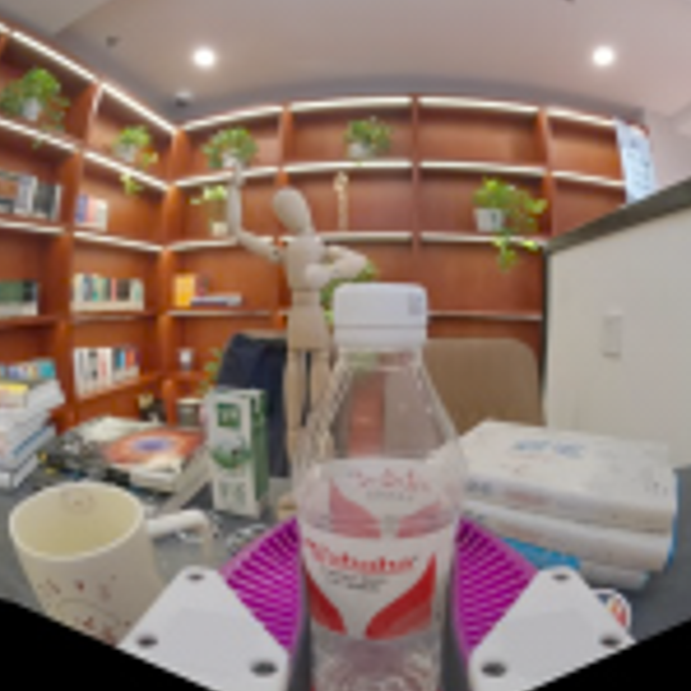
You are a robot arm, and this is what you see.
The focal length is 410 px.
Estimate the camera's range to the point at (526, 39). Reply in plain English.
The range from the camera to the point at (526, 39) is 1.49 meters.
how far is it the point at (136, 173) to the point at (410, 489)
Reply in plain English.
The Euclidean distance from the point at (136, 173) to the point at (410, 489) measures 2.51 meters.
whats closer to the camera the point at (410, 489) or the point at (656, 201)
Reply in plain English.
Looking at the point at (410, 489) and the point at (656, 201), what sits nearer the lens is the point at (410, 489).
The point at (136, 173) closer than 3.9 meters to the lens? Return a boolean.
true
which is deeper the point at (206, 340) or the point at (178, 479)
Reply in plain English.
Between the point at (206, 340) and the point at (178, 479), the one lying at greater depth is the point at (206, 340).
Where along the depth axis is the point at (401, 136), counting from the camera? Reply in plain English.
Looking through the camera, the point at (401, 136) is about 2.26 meters away.
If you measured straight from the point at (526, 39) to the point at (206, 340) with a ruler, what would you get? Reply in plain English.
In the real scene, the point at (526, 39) and the point at (206, 340) are separated by 2.67 meters, point to point.
